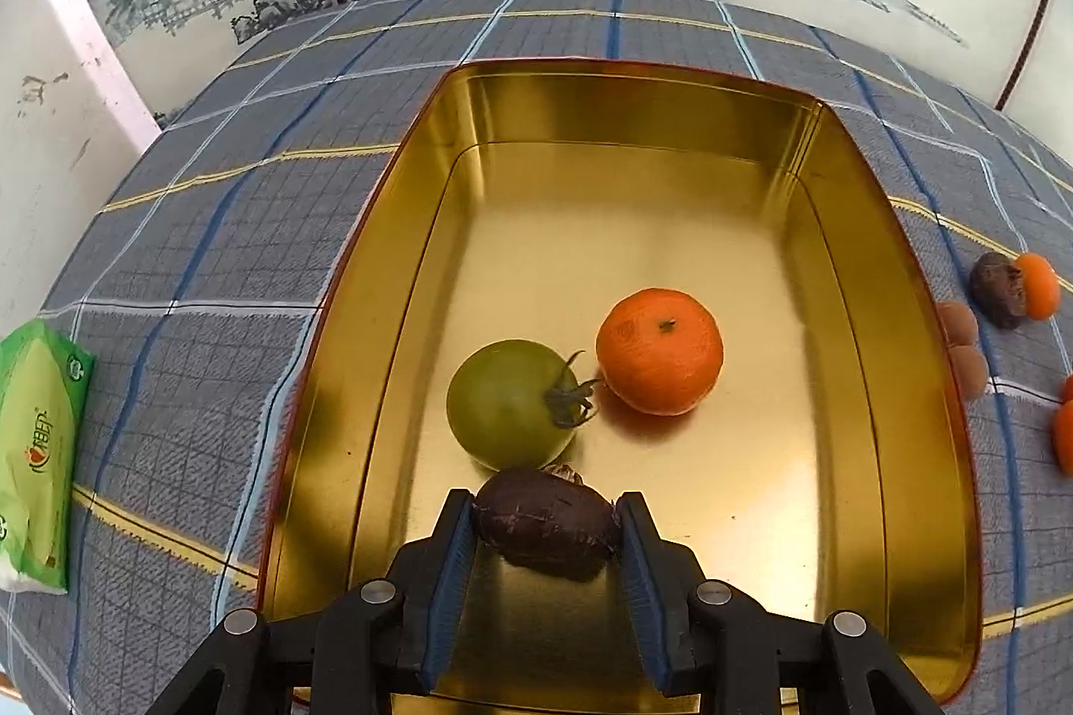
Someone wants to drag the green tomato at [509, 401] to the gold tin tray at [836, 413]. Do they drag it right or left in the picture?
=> right
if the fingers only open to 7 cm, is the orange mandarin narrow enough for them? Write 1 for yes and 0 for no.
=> 1
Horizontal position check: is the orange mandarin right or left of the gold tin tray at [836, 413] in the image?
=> left
